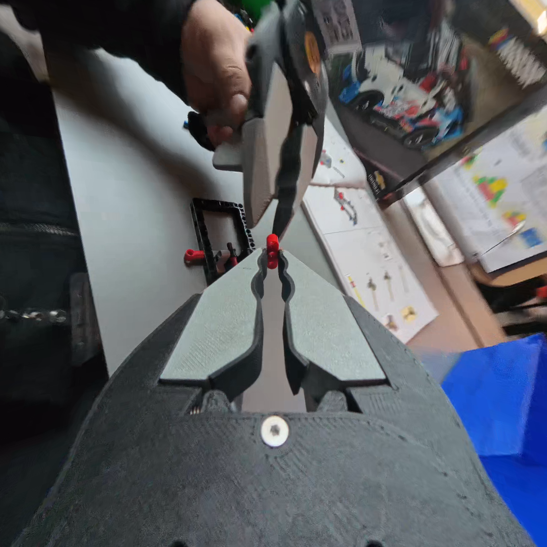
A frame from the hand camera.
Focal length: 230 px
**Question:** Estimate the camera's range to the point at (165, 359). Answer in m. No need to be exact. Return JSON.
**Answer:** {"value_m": 0.07}

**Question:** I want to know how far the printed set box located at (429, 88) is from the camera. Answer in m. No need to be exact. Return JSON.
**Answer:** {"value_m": 0.38}

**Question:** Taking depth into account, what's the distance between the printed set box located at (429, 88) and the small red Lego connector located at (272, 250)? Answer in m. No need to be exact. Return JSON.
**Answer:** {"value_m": 0.46}

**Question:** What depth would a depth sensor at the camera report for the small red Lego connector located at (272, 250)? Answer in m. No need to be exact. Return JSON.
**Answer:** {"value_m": 0.14}

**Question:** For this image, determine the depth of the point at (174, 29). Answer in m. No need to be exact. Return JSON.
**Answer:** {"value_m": 0.17}

